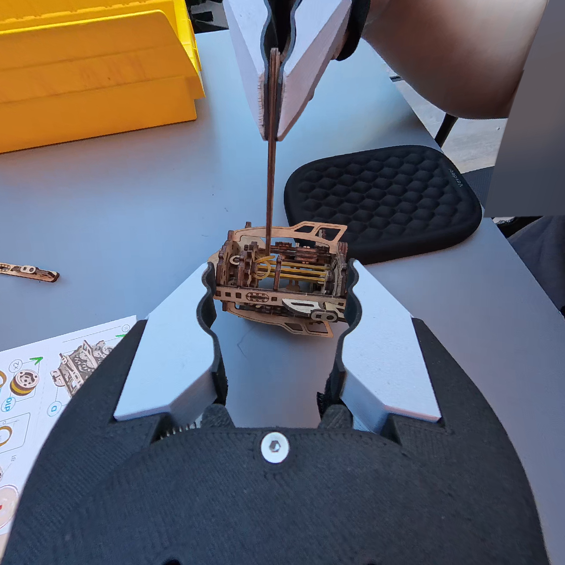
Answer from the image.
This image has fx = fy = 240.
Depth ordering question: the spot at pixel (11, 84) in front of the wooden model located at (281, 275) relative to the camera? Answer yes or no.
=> No.
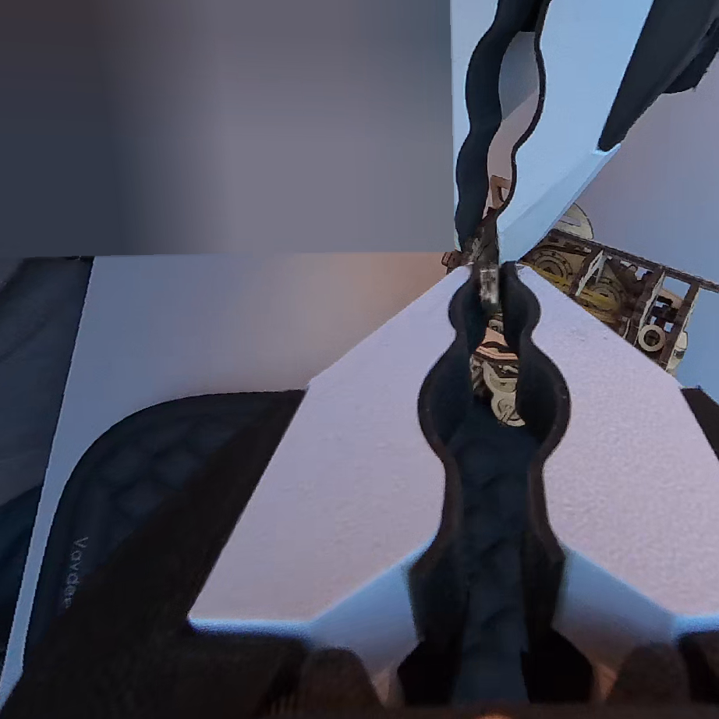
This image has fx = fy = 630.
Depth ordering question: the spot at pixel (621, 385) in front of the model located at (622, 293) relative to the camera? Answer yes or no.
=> Yes.
